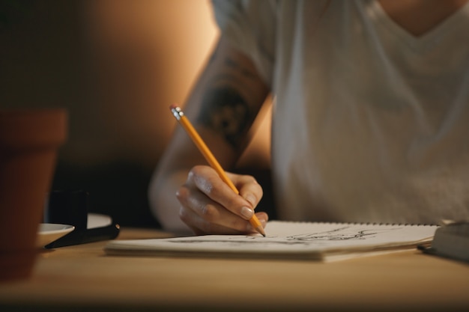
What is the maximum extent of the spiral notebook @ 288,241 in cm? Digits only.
29.8
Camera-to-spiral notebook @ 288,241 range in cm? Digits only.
89.6
